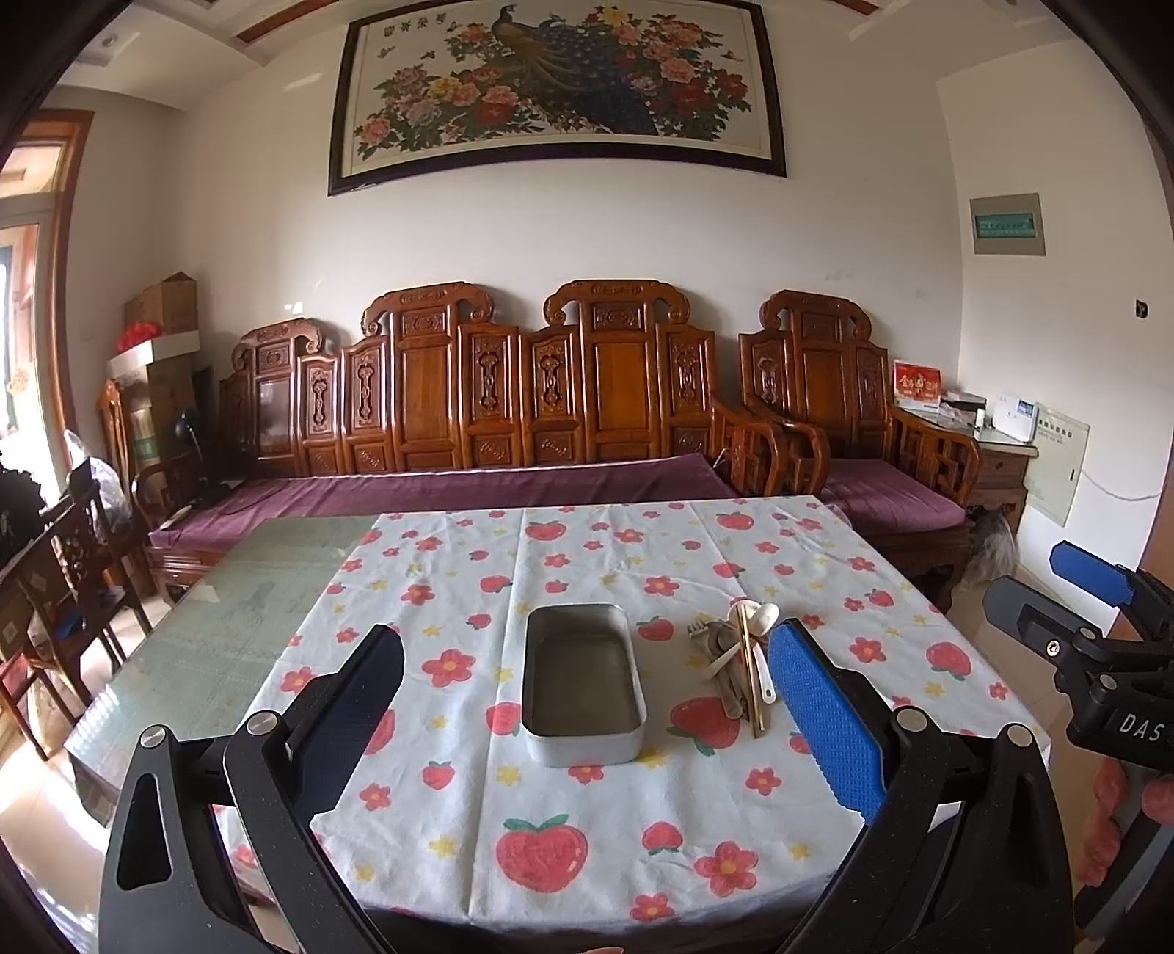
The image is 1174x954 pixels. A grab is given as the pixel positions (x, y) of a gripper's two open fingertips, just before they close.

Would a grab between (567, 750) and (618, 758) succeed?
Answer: No

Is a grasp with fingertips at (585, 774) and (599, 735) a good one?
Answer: Yes

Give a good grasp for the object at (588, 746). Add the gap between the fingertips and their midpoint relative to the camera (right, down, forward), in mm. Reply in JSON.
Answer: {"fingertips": [[618, 731], [657, 754]], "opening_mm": 48, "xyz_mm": [50, 240, 397]}

